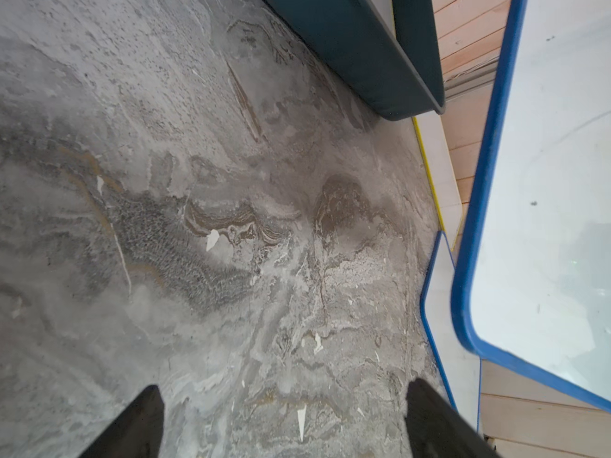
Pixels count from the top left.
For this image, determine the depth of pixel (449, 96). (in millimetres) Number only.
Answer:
760
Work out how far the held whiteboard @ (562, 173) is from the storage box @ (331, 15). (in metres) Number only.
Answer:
0.185
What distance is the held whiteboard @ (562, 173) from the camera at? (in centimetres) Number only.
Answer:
16.8
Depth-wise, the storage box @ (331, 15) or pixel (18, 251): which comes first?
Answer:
pixel (18, 251)
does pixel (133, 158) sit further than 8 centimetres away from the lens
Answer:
Yes
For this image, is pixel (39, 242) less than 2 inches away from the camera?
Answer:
No
